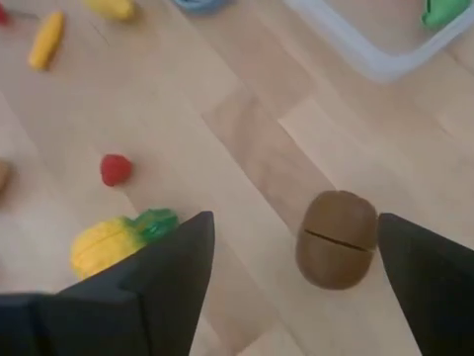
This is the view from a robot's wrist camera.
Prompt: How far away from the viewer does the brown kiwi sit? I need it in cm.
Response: 19.3cm.

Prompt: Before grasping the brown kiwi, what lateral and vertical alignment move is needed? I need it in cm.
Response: 2.9cm right, 4.7cm down.

